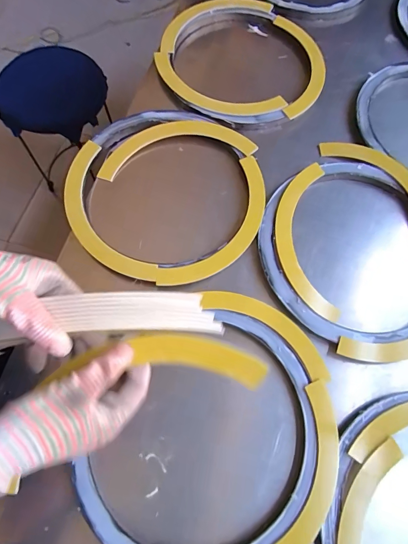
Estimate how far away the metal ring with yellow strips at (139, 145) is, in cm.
57.9
